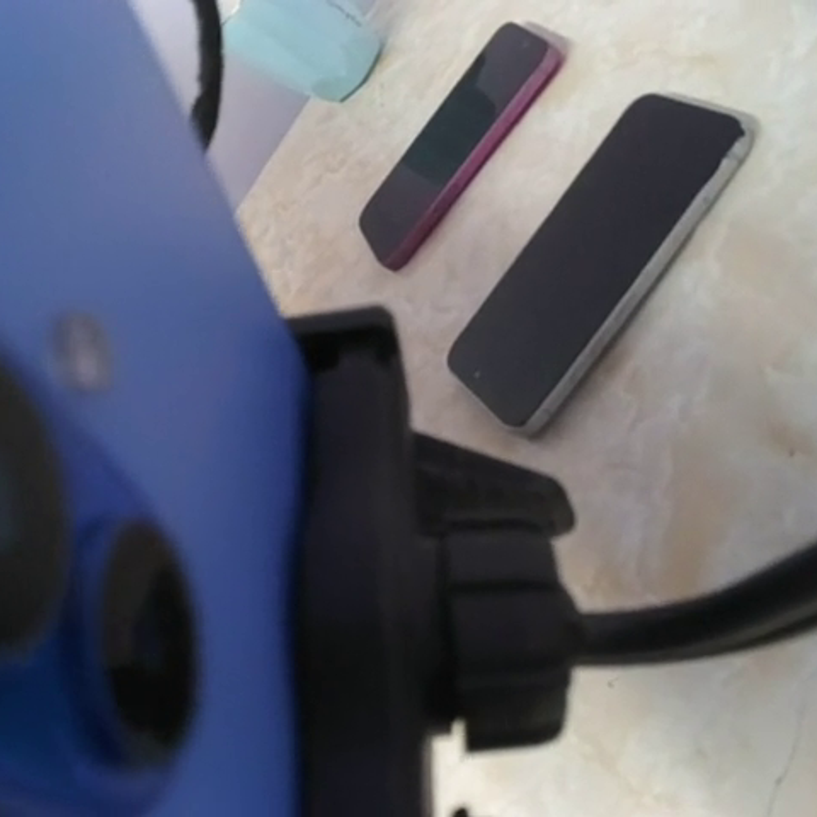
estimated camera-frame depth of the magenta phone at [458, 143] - 44.3cm
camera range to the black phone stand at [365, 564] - 9.4cm
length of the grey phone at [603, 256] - 14.4cm
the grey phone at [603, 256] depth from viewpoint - 32.1cm
